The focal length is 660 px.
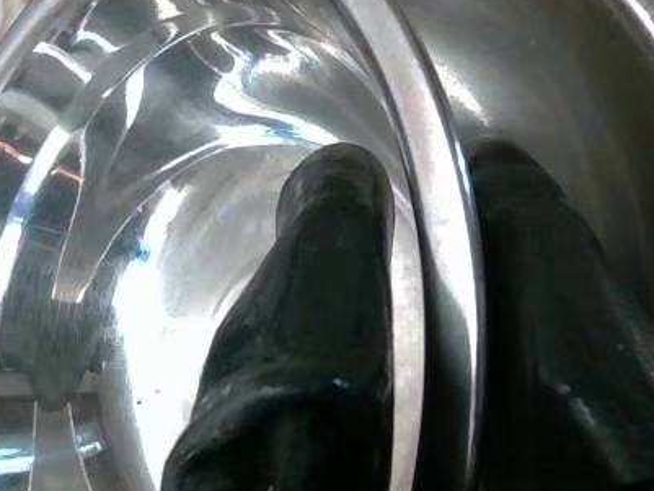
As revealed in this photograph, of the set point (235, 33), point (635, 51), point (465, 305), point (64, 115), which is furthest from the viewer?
point (64, 115)

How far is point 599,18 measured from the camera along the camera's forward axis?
0.311 ft

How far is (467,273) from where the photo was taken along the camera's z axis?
0.201 ft

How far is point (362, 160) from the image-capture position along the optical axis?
3.21 inches

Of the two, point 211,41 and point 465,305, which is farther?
point 211,41

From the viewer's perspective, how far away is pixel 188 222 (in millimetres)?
158

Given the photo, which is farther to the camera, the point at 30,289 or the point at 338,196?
the point at 30,289

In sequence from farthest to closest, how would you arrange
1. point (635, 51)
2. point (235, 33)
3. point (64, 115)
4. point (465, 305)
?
point (64, 115)
point (235, 33)
point (635, 51)
point (465, 305)

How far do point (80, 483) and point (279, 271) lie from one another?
4.72 inches

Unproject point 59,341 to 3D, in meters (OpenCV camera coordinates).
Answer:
(-0.066, 0.024, 0.167)

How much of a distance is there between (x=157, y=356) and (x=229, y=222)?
37mm

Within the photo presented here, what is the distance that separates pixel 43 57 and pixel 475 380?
12.7 cm

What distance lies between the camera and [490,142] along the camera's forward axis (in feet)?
0.277

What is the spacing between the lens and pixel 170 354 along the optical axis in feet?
0.516

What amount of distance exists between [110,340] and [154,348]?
1.4 cm

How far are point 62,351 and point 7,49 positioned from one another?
0.235 feet

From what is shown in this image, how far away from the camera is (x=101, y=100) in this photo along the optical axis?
15.3cm

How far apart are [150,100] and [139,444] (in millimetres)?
80

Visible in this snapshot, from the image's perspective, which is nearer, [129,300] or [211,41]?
[211,41]

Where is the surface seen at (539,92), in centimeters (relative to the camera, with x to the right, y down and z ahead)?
(3.8, -2.7, 11.1)

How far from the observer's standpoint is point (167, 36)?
13.9 cm

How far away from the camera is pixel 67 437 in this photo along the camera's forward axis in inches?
6.37

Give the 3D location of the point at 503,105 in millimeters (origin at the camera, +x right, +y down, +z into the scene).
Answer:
(32, -26, 115)
